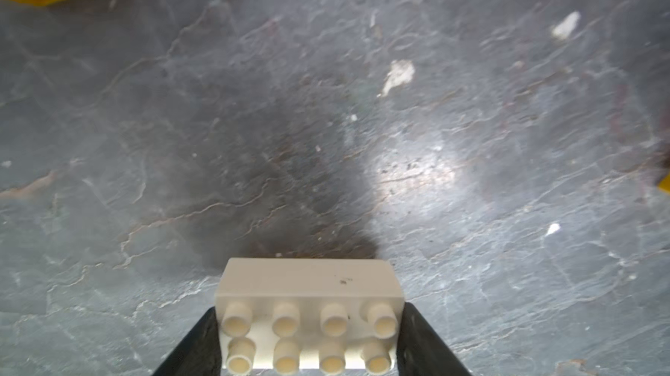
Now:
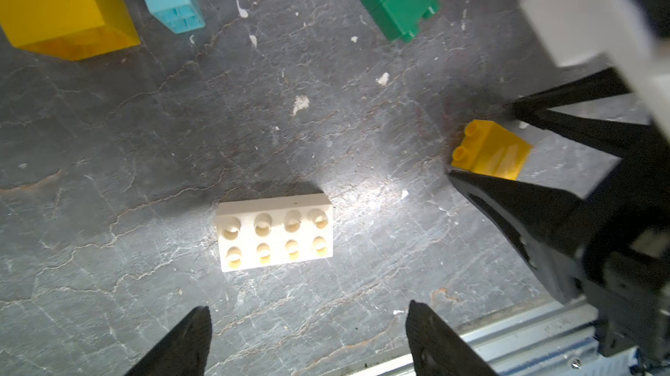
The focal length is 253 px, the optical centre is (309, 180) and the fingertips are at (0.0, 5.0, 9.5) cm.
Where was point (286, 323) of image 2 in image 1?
[343, 373]
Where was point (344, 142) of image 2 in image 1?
[465, 143]
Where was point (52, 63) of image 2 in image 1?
[14, 12]
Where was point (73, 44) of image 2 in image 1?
out of view
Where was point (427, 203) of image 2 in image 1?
[590, 245]
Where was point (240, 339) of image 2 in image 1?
out of view
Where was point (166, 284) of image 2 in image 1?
[194, 316]
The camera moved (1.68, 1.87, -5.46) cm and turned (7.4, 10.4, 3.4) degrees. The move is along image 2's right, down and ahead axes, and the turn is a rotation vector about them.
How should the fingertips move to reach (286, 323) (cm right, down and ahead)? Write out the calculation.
Same point in image 1: (343, 373)
Lens distortion: small
Without the rotation = (343, 373) rotated by (-7.4, -10.4, -3.4) degrees = (312, 426)
Disparity in y = 426 − 323 = 103 px
Pixels from centre = 426 − 180 = 246 px
Depth = (focal length × move down − pixels from centre × move ahead) ÷ disparity = (253 × 1.87 − 246 × (-5.46)) ÷ 103 = (473.11 − (-1343.16)) ÷ 103 = 1816.27 ÷ 103 = 17.6 cm
Right of the camera ≈ -1.6 cm
Down from the camera ≈ 9.4 cm
From the fingertips = (right, down, depth) − fingertips = (-1.6, 9.4, 17.6) − (0.0, 5.0, 9.5) = (-1.6, 4.4, 8.1) cm
Between the fingers? no
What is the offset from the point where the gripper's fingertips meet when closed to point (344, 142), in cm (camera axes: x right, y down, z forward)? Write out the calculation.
Same point in image 1: (465, 143)
Lens distortion: small
Without the rotation = (465, 143) rotated by (-7.4, -10.4, -3.4) degrees = (405, 171)
Disparity in x = 405 − 344 = 61 px
Pixels from centre = 405 − 309 = 96 px
Depth = (focal length × move right − pixels from centre × move ahead) ÷ disparity = (253 × 1.68 − 96 × (-5.46)) ÷ 61 = (425.04 − (-524.16)) ÷ 61 = 949.2 ÷ 61 = 15.6 cm
Right of the camera ≈ 2.1 cm
Down from the camera ≈ -2.2 cm
From the fingertips = (right, down, depth) − fingertips = (2.1, -2.2, 15.6) − (0.0, 5.0, 9.5) = (2.1, -7.2, 6.1) cm
Between the fingers? no
